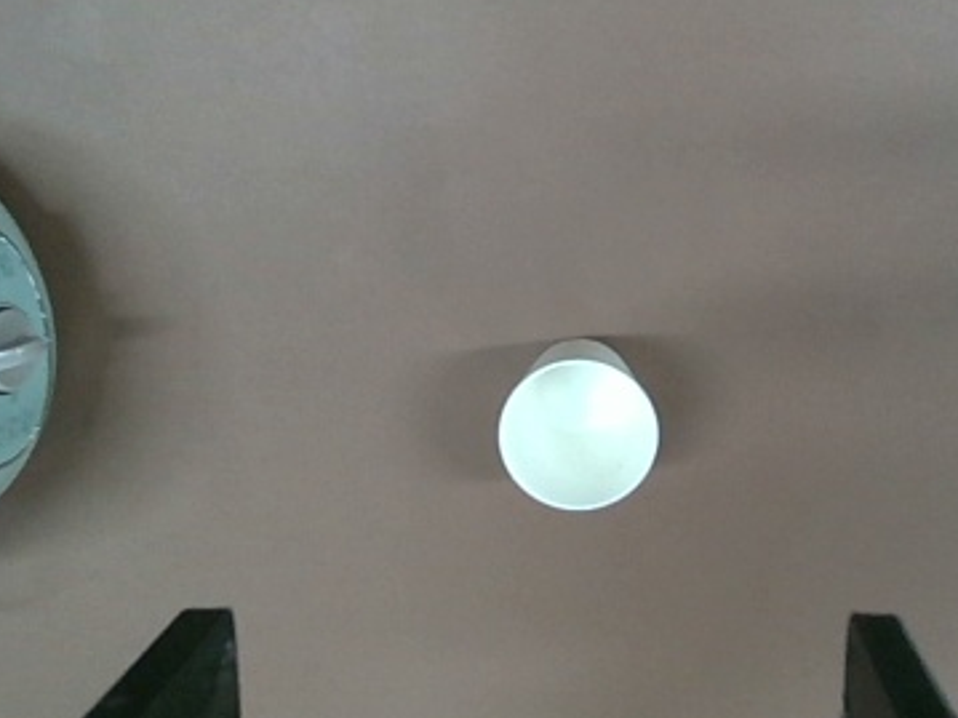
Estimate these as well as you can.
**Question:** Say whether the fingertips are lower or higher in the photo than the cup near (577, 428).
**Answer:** lower

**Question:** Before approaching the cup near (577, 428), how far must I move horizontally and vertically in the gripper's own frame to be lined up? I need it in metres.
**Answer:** left 0.004 metres; down 0.038 metres

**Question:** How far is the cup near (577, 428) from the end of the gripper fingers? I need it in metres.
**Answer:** ~0.332 metres

